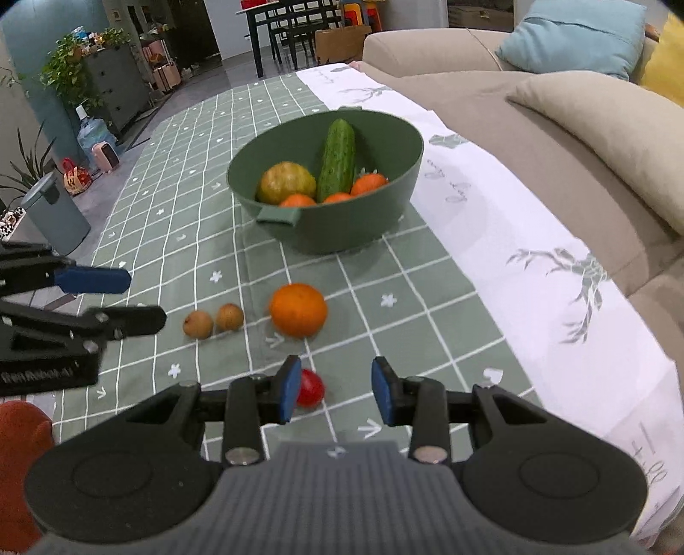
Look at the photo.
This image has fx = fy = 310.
the cucumber located at (339,159) / the red fruit located at (311,394) distance:
237 millimeters
the loose orange located at (298,311) depth (from camera):
234 millimeters
the red fruit located at (311,394) depth estimate:
208 millimeters
depth of pixel (325,86):
662 millimeters
the cucumber located at (339,159) depth value:
320 millimeters
lens-to-pixel (345,423) distance:
207 millimeters
distance from camera to pixel (77,166):
1630 millimeters
pixel (210,235) z distance from camera:
358 millimeters
